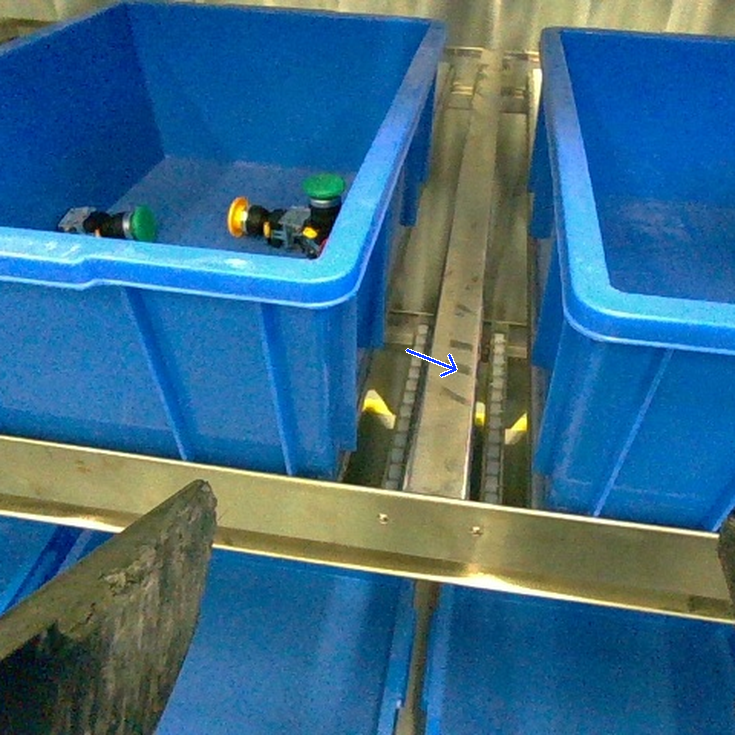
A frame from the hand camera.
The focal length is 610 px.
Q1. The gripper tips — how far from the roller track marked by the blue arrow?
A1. Roughly 32.6 cm.

